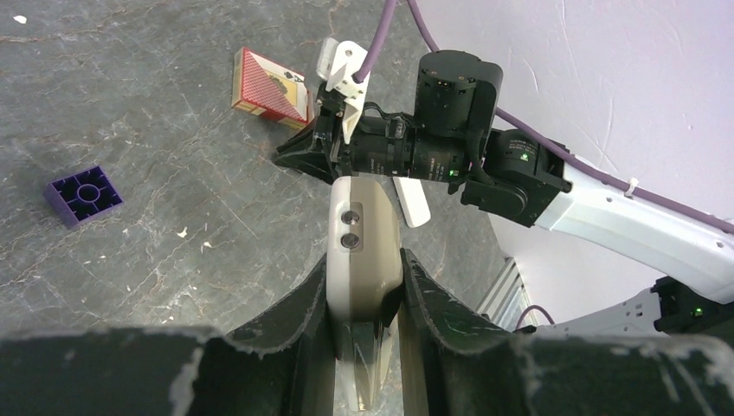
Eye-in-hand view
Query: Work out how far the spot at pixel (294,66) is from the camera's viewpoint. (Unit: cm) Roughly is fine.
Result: Close to 49 cm.
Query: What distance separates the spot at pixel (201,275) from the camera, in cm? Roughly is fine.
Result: It's about 35 cm away.
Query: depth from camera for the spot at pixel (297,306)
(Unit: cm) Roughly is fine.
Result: Around 9 cm.
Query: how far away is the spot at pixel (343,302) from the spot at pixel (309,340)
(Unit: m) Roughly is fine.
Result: About 0.03 m, straight-line.
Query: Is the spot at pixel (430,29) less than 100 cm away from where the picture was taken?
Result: Yes
